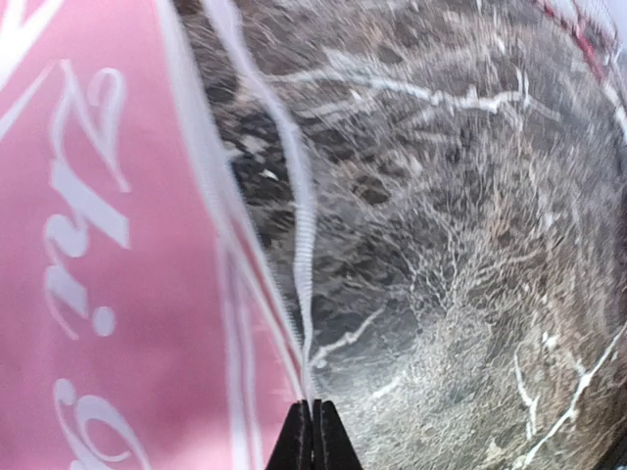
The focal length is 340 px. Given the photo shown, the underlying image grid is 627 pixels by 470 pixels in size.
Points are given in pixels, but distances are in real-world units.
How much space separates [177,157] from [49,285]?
0.078 meters

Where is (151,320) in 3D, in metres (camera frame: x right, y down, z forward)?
(-0.061, 0.033, 0.120)

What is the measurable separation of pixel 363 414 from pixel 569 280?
0.169 meters

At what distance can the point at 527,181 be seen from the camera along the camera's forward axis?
0.594 ft

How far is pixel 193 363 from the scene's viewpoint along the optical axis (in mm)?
122

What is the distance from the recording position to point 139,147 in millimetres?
128

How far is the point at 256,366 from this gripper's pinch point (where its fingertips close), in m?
0.043

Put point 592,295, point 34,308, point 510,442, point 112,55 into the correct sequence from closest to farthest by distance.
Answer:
point 34,308 < point 112,55 < point 510,442 < point 592,295

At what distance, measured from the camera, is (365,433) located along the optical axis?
13.8 cm

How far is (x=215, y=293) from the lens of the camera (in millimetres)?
129

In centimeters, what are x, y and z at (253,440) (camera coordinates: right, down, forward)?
(-2.2, 8.6, 12.3)

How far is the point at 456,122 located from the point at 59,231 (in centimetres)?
20.8

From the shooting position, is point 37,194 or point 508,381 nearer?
point 37,194

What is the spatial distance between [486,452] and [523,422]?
3.4 cm

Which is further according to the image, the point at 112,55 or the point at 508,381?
the point at 508,381

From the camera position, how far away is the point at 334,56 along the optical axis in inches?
6.32

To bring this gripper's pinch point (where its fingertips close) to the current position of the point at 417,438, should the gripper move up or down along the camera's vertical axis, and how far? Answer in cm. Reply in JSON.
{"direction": "down", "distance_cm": 4.8}

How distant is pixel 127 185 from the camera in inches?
4.92

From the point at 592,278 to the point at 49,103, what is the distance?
359mm

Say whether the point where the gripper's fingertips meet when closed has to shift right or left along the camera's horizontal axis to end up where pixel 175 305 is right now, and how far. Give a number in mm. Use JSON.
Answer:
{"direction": "left", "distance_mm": 53}

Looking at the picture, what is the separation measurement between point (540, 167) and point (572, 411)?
183 millimetres

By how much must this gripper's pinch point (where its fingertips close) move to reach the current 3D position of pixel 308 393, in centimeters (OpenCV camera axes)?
(-0.1, 1.4, 4.3)

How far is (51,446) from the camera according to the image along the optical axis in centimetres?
9.9

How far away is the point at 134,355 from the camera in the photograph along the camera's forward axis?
0.117 m

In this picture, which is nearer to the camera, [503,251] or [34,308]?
[34,308]

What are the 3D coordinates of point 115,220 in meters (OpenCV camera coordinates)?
(-0.077, -0.006, 0.122)

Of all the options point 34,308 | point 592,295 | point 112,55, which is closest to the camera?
point 34,308
